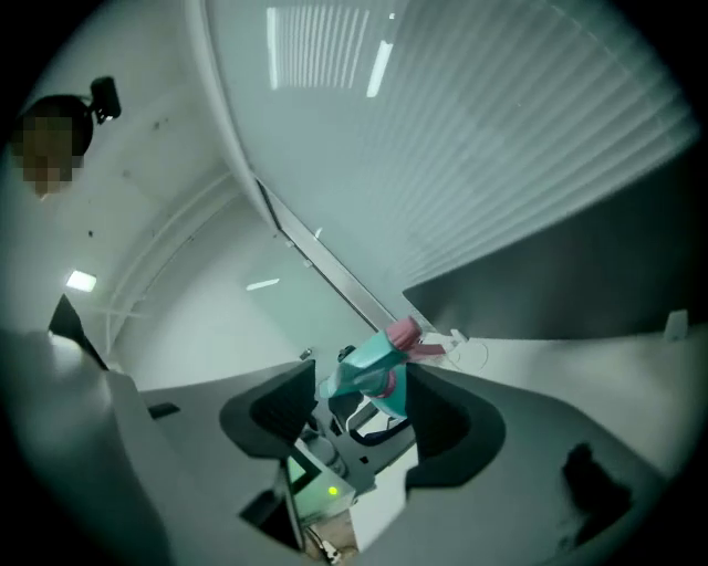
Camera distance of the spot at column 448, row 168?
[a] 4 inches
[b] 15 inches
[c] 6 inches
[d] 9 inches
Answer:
d
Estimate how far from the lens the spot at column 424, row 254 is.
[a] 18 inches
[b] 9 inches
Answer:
a
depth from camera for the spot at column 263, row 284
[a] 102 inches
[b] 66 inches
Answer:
b
